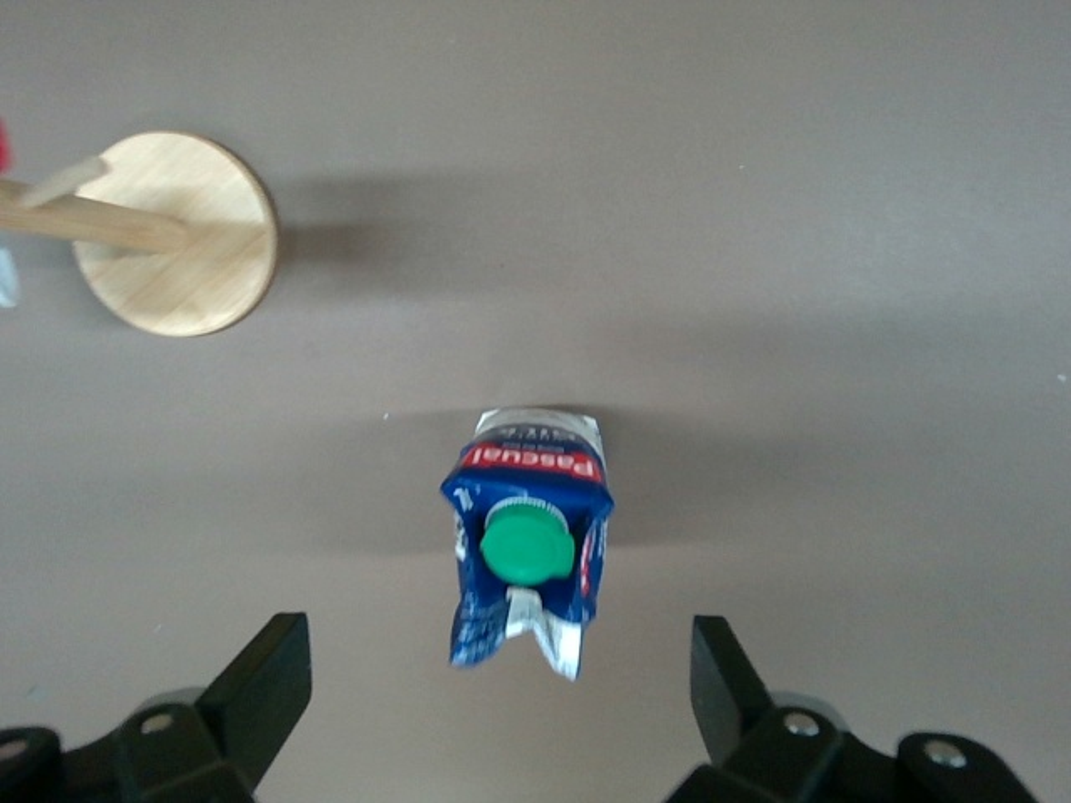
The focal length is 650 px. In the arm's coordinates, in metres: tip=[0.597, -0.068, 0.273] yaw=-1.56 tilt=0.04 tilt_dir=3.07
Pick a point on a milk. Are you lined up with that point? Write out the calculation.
Milk: at (527, 536)
Where the gripper would land: (514, 548)
Offset right in the picture ≈ 0.005 m
Offset up in the picture ≈ 0.005 m
Picture right, in the arm's axes = (cos(yaw), sin(yaw)) = (cos(-1.56), sin(-1.56)) = (0.011, -1.000)
Picture up, in the arm's axes = (-sin(yaw), cos(yaw)) = (1.000, 0.011)
Move = offset right × picture right + offset up × picture up = 0.005 × (0.011, -1.000) + 0.005 × (1.000, 0.011) = (0.005, -0.005) m
New position = tip + move = (0.597, -0.068) + (0.005, -0.005) = (0.602, -0.073) m
Distance to move = √(0.005² + (-0.005)²) = 0.007 m
Lined up (within 0.02 m)? 0.007 < 0.02, so yes
